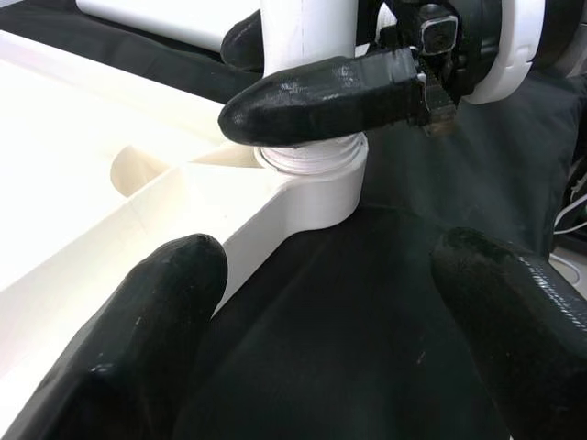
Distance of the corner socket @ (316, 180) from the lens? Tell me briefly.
Roughly 16.7 cm from the viewpoint.
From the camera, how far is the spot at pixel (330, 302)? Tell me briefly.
Around 15.6 cm.
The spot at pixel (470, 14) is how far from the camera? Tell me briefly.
Looks like 11.5 cm.
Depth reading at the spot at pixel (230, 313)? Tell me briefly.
Depth: 15.4 cm.
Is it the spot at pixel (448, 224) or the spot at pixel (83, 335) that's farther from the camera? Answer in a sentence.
It's the spot at pixel (448, 224).
